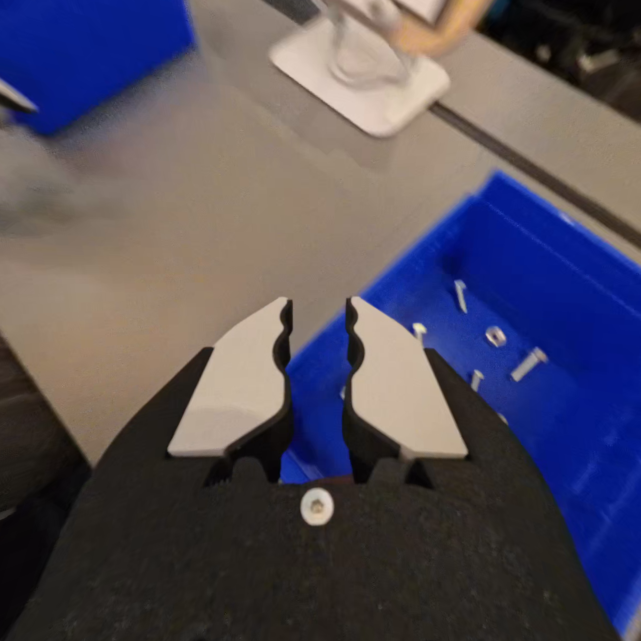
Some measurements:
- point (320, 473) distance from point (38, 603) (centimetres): 23
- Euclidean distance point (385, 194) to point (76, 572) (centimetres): 37
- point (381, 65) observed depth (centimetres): 39
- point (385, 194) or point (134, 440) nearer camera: point (134, 440)
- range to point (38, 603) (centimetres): 4
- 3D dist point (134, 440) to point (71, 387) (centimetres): 29
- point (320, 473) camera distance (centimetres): 25
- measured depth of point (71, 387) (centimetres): 27
